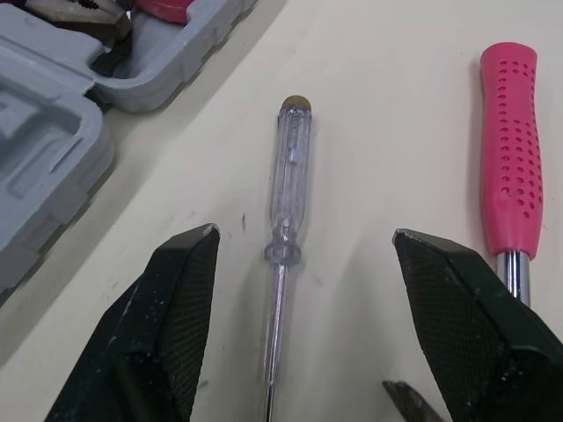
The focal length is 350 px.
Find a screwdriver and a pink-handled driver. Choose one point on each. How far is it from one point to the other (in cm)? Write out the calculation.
Screwdriver: pixel (288, 200), depth ≈ 13.4 cm
Pink-handled driver: pixel (513, 182), depth ≈ 12.7 cm
Difference in the image plane ≈ 8.5 cm
Depth difference = 13.4 − 12.7 = 0.7 cm
Distance = √(difference in the image plane² + depth difference²) = √(8.5² + 0.7²) = 8.5 cm
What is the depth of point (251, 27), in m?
0.167
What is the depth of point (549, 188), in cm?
14.2
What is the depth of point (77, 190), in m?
0.117
